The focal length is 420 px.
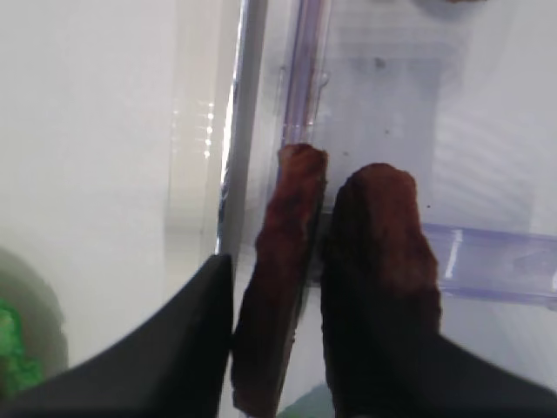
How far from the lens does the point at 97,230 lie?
0.630 ft

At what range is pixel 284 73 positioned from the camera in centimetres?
18.5

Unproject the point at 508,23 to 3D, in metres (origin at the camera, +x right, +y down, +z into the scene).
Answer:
(0.097, -0.074, 0.183)

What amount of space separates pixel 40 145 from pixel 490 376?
0.610 feet

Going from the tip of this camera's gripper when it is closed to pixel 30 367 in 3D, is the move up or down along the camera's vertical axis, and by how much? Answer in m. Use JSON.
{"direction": "down", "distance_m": 0.047}

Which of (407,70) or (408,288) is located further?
(407,70)

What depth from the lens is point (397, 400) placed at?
0.059m

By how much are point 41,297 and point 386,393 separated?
183 millimetres

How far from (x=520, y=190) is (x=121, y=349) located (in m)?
0.190

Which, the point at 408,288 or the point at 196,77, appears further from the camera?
the point at 196,77

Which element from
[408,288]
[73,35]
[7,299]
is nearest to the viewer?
[408,288]

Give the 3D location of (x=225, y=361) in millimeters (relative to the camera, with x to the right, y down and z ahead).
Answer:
(-14, 42, 109)

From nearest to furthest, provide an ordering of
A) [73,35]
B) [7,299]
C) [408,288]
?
[408,288] < [73,35] < [7,299]

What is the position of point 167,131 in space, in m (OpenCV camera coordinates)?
(-0.049, -0.028, 0.185)

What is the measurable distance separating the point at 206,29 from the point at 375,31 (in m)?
0.071

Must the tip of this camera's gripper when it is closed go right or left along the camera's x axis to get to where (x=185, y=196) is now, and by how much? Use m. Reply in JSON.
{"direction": "left", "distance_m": 0.042}

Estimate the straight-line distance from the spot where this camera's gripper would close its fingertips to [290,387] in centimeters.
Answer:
12.0

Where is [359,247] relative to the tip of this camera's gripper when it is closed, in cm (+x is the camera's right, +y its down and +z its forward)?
(2.4, -0.9, 0.8)

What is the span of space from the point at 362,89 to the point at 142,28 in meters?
0.096

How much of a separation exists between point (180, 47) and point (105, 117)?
0.044 metres

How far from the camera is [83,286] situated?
0.646 feet

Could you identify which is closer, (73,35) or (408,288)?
(408,288)

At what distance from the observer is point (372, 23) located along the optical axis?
0.594 feet

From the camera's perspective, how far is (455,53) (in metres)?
0.185

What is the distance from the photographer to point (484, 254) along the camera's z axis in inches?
8.10

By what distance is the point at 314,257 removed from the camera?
0.200m

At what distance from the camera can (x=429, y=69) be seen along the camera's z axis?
0.186m
